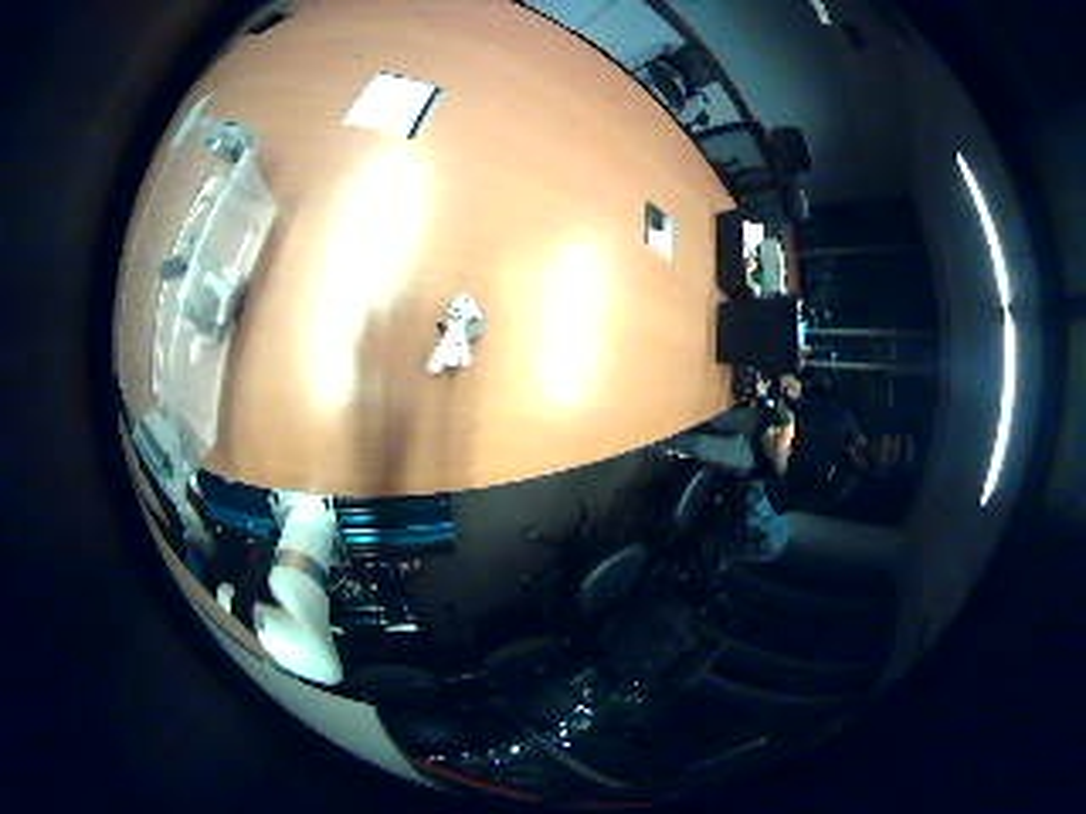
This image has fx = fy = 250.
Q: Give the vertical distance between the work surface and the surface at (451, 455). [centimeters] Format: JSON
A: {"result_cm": 0.0}
